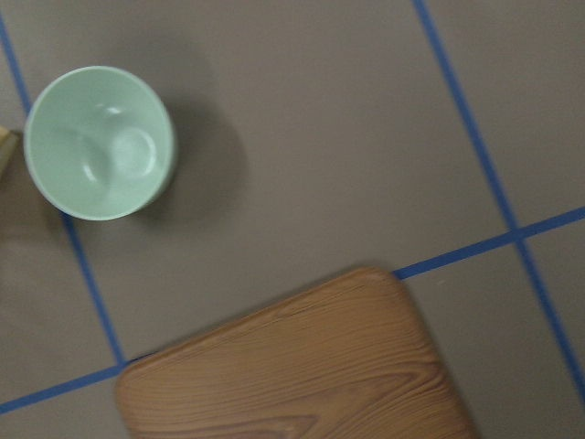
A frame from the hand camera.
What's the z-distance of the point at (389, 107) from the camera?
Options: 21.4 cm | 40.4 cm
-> 40.4 cm
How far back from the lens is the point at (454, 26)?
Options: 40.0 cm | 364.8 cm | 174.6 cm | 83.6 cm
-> 40.0 cm
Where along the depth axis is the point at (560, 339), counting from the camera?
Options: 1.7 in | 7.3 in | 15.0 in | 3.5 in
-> 15.0 in
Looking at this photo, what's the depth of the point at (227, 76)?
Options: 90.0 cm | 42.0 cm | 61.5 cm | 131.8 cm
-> 42.0 cm
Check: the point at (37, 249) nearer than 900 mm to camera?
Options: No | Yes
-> Yes
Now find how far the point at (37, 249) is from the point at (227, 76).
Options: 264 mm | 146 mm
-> 264 mm
